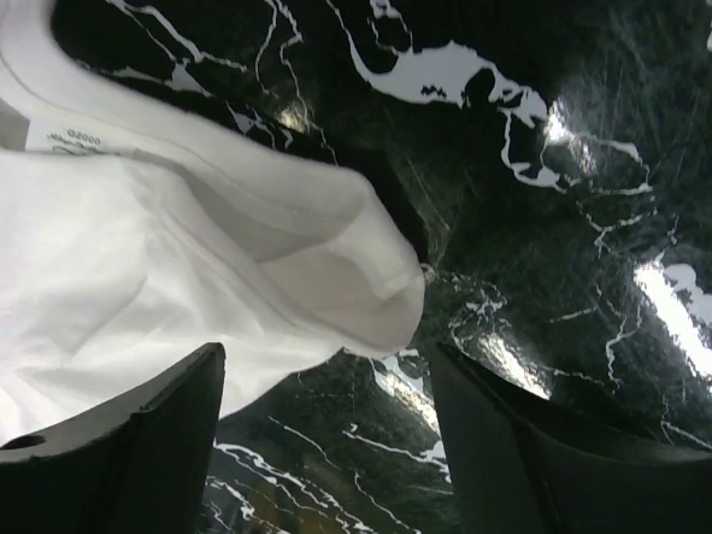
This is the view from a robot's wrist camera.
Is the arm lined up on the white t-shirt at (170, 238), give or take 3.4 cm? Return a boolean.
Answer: false
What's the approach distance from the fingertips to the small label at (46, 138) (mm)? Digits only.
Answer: 50
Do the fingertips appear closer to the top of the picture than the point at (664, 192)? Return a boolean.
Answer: false
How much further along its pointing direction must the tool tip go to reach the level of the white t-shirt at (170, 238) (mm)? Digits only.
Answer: 34
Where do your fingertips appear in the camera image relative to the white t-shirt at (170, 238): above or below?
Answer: below
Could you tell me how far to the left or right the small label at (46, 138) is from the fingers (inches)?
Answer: left by 3.4
